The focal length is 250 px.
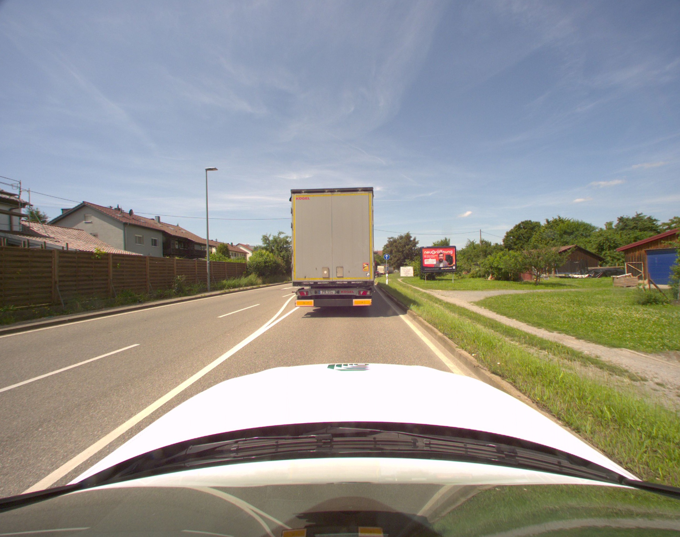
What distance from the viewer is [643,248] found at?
24495 mm

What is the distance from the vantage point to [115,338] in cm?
574

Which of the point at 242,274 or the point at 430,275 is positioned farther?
the point at 430,275

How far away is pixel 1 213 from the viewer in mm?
18468

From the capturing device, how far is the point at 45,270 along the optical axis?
8176 mm

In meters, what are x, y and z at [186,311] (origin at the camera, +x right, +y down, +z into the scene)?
(-5.86, 1.63, 9.44)

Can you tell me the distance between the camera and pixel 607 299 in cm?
1238

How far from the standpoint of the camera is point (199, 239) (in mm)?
47254

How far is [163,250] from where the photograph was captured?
1494 inches

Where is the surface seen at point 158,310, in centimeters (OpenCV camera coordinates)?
(-724, 165, 986)

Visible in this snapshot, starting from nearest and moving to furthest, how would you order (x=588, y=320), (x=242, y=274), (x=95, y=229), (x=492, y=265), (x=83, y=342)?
(x=83, y=342) → (x=588, y=320) → (x=242, y=274) → (x=492, y=265) → (x=95, y=229)

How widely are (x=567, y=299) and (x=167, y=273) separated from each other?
20.3 m

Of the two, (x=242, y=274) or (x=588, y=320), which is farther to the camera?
(x=242, y=274)

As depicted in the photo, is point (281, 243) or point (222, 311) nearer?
point (222, 311)

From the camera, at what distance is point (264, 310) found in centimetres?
938

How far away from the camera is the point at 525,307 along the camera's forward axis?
10884 mm

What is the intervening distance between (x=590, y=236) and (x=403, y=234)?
111ft

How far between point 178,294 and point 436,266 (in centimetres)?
2371

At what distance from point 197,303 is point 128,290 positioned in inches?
113

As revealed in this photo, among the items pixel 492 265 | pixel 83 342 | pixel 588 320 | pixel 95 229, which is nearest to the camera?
pixel 83 342

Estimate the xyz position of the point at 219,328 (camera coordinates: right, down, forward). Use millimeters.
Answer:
(-3261, 1583, 6652)

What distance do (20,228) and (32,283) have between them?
20.6 m

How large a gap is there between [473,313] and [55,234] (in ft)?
111
